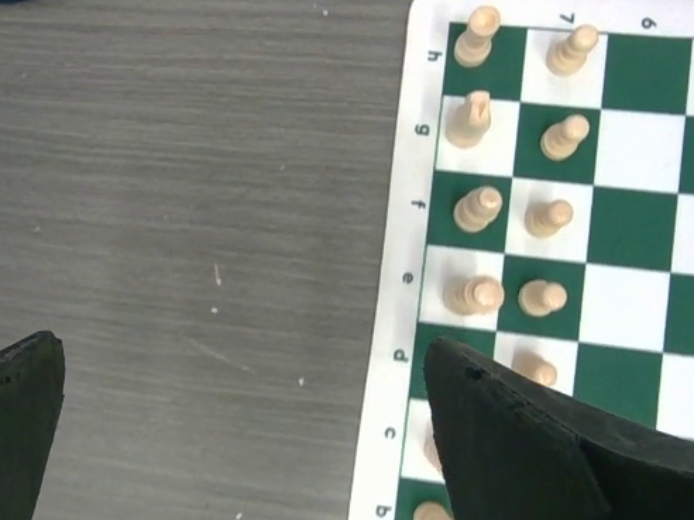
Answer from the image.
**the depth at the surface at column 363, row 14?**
31.5 centimeters

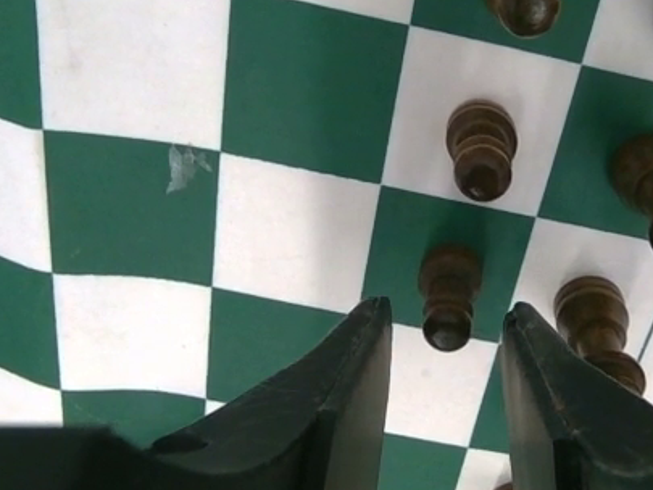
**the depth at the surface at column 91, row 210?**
17.6 centimeters

